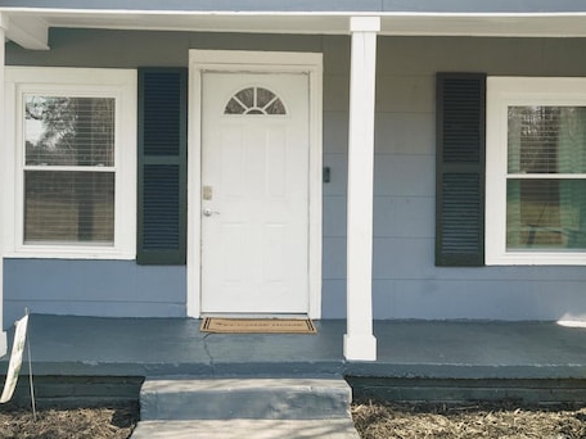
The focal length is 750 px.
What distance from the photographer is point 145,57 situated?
225 inches

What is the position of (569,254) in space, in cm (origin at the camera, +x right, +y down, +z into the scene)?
(215, 27, 591)

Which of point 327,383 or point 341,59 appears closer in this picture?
point 327,383

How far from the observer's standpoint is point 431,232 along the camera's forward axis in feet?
19.1

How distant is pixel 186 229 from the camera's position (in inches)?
225

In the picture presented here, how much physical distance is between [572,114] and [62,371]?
4241mm

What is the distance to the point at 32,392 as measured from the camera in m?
4.43

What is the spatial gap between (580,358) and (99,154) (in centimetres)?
371

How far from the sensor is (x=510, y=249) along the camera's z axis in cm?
592

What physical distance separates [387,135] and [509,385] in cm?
211

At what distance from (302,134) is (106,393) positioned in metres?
2.43

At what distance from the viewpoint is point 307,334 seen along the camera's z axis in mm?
5271

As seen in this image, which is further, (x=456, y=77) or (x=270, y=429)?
(x=456, y=77)

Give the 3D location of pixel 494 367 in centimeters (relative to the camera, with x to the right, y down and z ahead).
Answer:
(121, 90, 459)

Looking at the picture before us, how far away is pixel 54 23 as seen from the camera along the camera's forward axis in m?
5.28

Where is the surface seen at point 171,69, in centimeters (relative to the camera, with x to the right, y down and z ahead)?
(-93, -114, 568)

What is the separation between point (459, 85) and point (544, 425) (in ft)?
8.67

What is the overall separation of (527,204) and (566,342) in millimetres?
1195

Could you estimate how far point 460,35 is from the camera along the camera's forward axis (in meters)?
5.63

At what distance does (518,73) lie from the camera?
585cm
